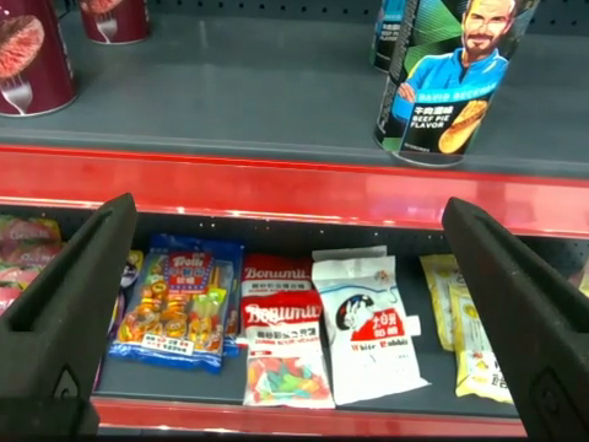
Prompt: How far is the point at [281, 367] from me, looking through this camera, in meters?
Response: 0.559

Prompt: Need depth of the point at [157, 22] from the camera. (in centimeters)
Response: 44.1

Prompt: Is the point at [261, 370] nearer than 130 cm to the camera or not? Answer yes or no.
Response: Yes

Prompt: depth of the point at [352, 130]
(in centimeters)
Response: 29.6

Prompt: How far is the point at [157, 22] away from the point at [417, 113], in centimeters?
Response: 33.5

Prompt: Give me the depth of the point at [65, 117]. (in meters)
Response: 0.279

